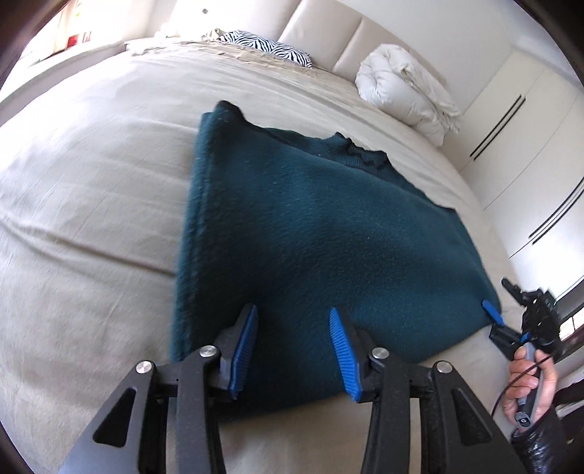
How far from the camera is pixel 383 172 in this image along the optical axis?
31.4 cm

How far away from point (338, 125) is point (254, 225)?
0.374 metres

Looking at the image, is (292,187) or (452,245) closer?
(292,187)

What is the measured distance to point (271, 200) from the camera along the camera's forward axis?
0.152 meters

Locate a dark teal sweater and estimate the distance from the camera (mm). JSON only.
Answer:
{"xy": [321, 233], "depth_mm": 154}

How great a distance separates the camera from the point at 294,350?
4.22 inches

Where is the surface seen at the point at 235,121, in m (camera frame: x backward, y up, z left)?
(-0.171, 0.117, 0.050)

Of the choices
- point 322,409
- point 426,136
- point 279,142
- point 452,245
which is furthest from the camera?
point 426,136

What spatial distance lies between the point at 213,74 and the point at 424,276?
1.632 feet

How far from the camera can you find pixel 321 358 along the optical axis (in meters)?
0.110

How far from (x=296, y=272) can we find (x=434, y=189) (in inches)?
20.34

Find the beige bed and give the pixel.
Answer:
(90,190)

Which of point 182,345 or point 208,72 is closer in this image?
point 182,345

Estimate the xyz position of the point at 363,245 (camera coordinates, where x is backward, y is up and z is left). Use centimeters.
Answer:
(-16.7, 0.6, -5.6)

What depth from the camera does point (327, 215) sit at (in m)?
0.165

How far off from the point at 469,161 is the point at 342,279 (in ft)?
7.531

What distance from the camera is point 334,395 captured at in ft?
0.338

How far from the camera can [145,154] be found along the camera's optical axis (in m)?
0.136

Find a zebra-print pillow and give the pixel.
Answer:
(269, 47)

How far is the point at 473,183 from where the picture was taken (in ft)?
4.770

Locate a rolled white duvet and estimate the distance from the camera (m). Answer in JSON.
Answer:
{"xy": [408, 87], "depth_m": 0.839}
